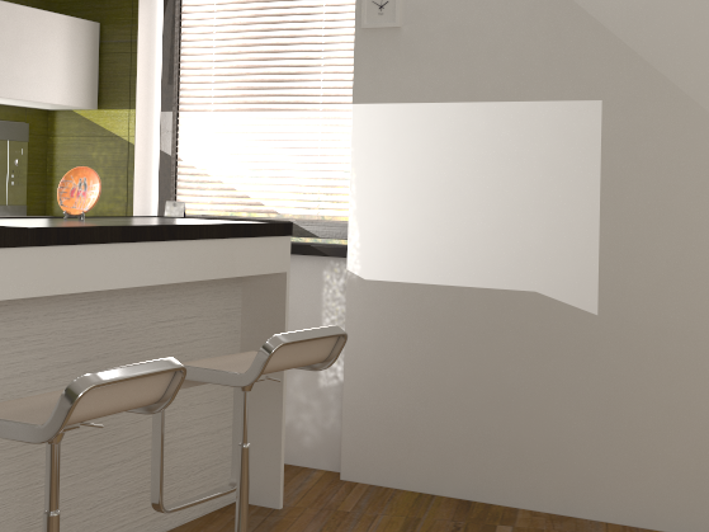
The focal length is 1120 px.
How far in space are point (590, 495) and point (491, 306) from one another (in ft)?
2.75

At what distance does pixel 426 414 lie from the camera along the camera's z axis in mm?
4774

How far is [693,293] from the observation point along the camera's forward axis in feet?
14.0

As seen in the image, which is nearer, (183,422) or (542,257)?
(183,422)

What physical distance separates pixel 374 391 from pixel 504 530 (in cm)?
87

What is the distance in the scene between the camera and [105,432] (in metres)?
3.81

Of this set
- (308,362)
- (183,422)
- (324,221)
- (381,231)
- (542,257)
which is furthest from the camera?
(324,221)

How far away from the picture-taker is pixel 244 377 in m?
3.17

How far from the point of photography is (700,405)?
4.27 m

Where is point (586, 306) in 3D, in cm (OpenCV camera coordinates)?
(92, 16, 444)

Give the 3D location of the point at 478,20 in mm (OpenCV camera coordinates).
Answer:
(512, -1008, 4590)

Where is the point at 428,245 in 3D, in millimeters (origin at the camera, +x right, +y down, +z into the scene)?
(310, -86, 4735)

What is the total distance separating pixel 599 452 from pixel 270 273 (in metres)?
1.47

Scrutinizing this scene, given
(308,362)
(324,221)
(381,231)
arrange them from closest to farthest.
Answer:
(308,362) < (381,231) < (324,221)

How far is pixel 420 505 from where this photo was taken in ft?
15.1

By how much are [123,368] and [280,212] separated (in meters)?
2.92

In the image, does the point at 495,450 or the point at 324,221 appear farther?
the point at 324,221

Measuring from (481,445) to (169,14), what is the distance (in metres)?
2.63

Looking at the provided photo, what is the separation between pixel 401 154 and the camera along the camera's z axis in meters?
4.77

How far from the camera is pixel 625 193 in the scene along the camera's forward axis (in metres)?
4.35

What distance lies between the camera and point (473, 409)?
4.68 metres

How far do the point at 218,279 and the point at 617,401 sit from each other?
1622 millimetres

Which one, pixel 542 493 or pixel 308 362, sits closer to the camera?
pixel 308 362
